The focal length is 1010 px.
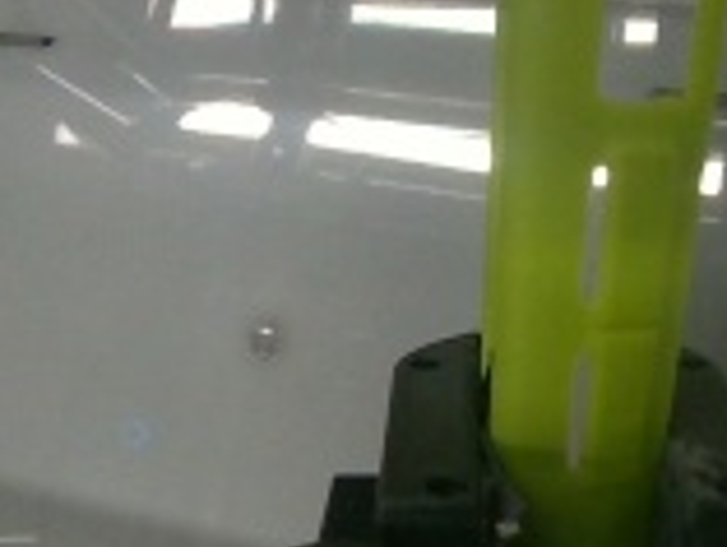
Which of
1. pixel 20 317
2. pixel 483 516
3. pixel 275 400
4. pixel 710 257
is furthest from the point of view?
pixel 20 317

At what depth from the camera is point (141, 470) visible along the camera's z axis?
0.737 ft

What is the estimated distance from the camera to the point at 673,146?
77 millimetres

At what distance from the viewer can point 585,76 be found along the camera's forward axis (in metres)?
0.08

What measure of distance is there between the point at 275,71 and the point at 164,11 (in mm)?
34

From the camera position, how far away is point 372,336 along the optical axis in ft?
0.70

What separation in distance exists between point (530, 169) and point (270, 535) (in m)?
0.15

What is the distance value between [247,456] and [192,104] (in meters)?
0.08

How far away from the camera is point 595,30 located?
75 mm

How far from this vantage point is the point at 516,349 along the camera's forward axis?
0.09m

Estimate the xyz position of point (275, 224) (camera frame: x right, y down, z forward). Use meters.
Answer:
(-0.019, -0.010, 0.226)

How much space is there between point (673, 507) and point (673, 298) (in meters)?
0.02

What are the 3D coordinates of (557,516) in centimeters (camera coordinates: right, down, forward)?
(1.7, 2.2, 8.6)

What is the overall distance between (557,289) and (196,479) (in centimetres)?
15.4

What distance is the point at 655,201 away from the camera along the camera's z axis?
0.08 m

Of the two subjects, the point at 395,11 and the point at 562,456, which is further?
the point at 395,11

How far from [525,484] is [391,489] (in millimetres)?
14

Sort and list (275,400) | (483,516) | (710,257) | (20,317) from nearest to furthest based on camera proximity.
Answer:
(483,516) → (710,257) → (275,400) → (20,317)

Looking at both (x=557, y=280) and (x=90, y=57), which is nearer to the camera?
(x=557, y=280)

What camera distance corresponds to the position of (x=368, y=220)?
21.9 centimetres

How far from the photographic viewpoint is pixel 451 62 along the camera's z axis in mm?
221

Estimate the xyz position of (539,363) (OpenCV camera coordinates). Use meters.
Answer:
(0.015, 0.008, 0.084)

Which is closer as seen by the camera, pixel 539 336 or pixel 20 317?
pixel 539 336
